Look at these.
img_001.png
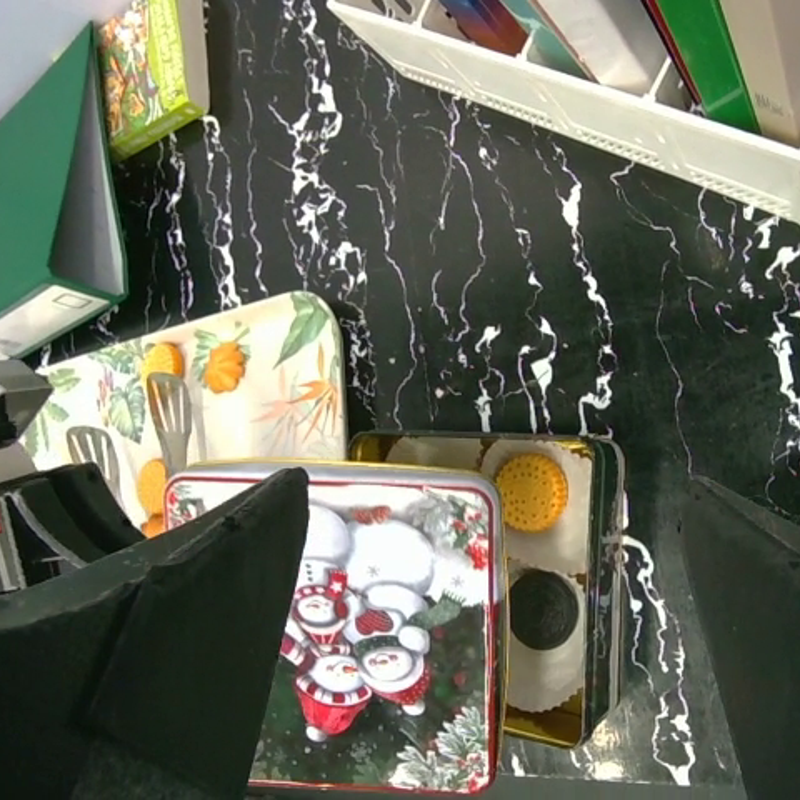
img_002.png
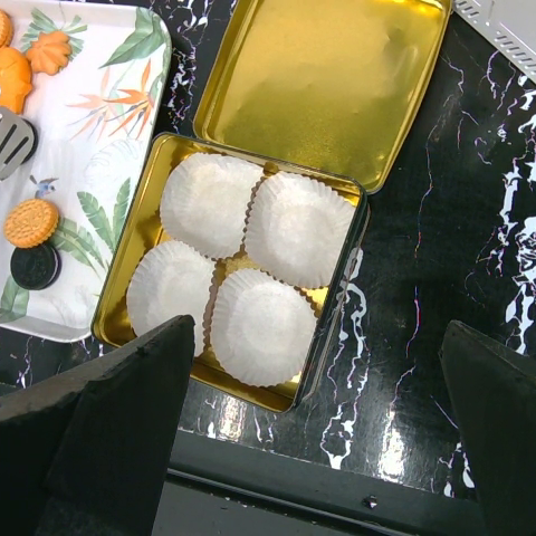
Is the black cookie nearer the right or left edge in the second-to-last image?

Right.

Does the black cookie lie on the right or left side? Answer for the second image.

Left.

